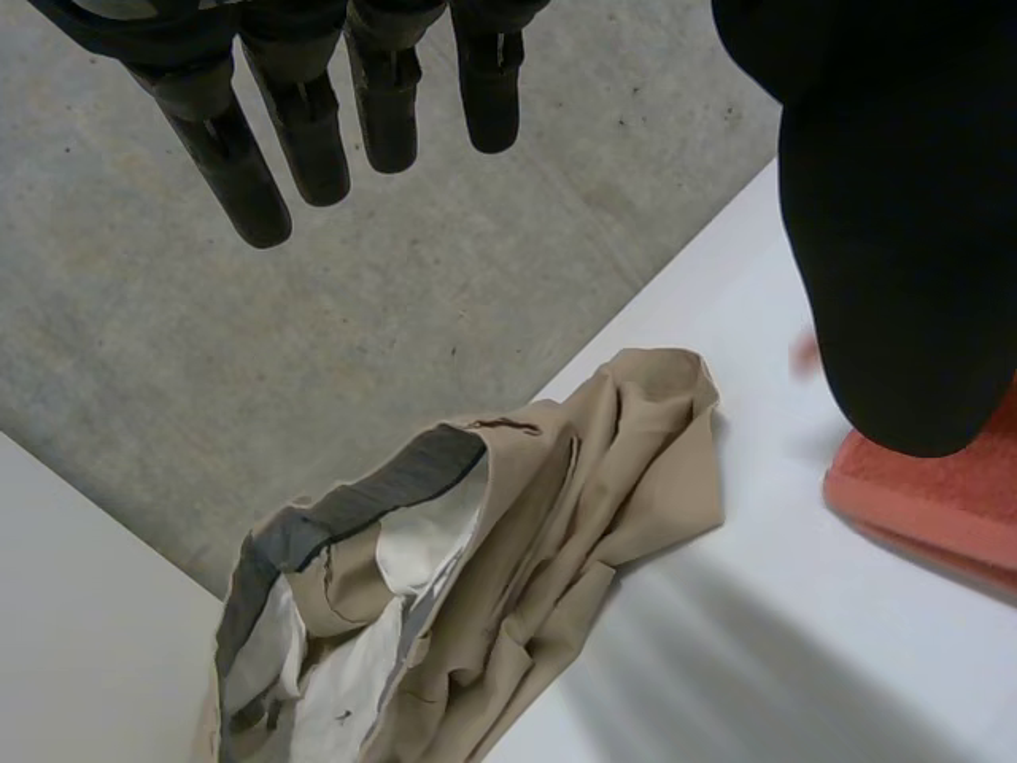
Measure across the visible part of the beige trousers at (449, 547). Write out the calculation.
True size ≈ 14.9 cm
Opposite edges: (398, 452), (533, 702)
Size in the image = √((533 − 398)² + (702 − 452)²) = 284 px
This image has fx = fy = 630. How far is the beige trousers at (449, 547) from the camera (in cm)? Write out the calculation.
Distance from the camera = focal length × true size ÷ size in the image = 630 × 14.9 ÷ 284 = 33.1 cm
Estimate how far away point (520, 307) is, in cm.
69.0
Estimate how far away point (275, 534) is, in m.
0.47
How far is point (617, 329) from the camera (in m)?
0.68
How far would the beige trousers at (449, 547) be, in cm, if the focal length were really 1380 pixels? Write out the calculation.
Distance from the camera = focal length × true size ÷ size in the image = 1380 × 14.9 ÷ 284 = 72.4 cm
